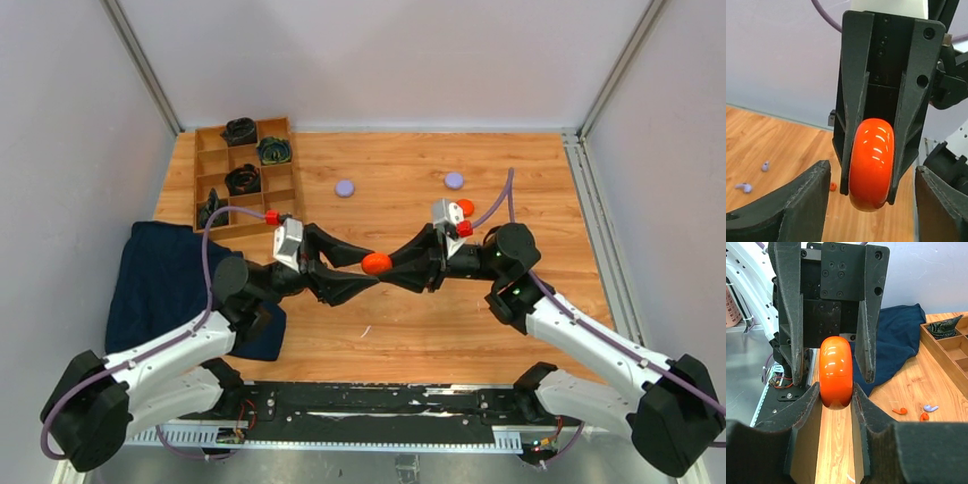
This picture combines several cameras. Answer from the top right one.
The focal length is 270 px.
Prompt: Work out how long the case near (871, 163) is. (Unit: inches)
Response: 1.8

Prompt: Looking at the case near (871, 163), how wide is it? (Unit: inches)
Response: 0.8

